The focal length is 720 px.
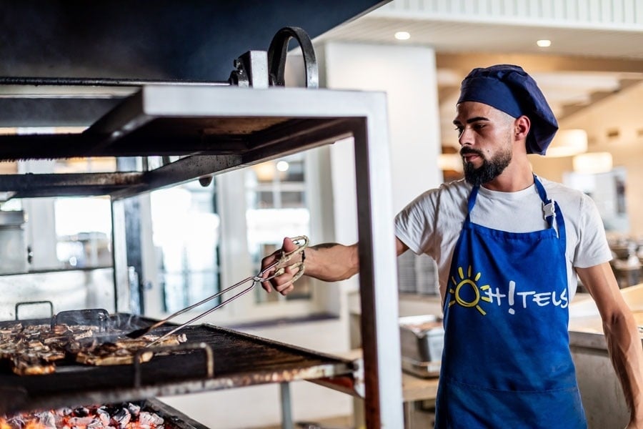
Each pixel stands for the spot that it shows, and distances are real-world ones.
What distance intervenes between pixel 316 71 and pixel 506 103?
33.7 inches

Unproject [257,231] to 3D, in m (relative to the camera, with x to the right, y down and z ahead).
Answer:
(-0.52, 0.14, 5.87)

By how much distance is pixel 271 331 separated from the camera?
5.47 m

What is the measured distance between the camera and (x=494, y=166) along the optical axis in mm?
1995

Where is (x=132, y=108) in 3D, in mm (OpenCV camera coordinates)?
(-265, -149, 1011)

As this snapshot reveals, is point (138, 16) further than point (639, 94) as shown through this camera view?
No

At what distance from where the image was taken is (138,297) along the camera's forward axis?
299cm

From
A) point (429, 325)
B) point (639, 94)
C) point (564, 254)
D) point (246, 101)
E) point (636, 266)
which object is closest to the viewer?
point (246, 101)

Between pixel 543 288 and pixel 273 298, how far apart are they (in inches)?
163

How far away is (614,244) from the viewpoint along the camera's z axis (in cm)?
1066

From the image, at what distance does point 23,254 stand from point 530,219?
188 cm

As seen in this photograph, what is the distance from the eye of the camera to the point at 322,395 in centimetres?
557

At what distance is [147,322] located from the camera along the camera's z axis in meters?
2.14

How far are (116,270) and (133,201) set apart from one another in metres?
0.33

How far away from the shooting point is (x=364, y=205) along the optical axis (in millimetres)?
1095

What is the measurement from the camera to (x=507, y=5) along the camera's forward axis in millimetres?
5074

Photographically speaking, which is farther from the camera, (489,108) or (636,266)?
(636,266)

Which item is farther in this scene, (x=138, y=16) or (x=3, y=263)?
(x=3, y=263)

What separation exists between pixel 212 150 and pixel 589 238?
1079 millimetres

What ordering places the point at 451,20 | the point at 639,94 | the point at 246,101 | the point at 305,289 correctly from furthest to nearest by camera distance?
the point at 639,94 → the point at 305,289 → the point at 451,20 → the point at 246,101

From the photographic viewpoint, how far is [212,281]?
5734mm

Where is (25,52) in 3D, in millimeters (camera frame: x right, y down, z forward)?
(-681, -372, 1657)

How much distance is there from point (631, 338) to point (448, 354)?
0.49 meters
